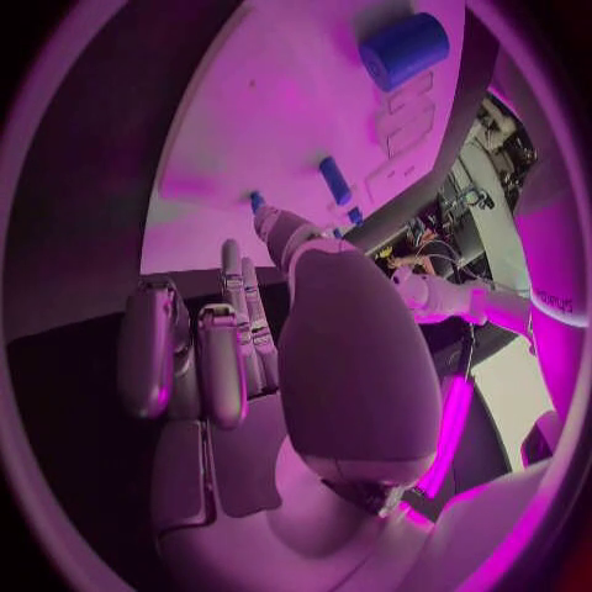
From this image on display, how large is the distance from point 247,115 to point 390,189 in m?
0.293

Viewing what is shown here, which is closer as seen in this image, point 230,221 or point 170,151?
point 170,151

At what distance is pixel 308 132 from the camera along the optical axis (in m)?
0.113

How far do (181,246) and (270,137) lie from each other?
0.416ft

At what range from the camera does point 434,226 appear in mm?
548

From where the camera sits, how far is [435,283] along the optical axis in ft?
1.177

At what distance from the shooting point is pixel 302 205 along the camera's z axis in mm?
205

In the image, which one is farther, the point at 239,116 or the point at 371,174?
the point at 371,174

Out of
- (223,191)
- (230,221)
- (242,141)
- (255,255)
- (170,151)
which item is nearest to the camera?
(170,151)

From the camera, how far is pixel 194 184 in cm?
10.5

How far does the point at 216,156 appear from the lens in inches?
3.77

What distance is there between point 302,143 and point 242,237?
120 mm

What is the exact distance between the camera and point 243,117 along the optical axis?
8.1 centimetres

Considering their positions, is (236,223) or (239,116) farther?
(236,223)

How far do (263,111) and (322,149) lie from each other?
73 millimetres

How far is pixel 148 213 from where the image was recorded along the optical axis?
100 millimetres

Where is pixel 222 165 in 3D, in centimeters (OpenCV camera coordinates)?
(-5.3, -7.9, 10.6)

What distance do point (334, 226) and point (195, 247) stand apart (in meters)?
0.248

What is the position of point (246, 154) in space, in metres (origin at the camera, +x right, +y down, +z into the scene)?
(-0.035, -0.087, 0.108)

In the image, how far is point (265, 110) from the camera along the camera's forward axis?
0.273ft

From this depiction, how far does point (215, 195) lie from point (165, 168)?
0.162ft

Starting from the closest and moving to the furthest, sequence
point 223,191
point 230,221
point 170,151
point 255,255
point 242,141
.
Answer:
point 170,151 → point 242,141 → point 223,191 → point 230,221 → point 255,255

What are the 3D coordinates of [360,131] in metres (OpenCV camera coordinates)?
(0.070, -0.133, 0.127)
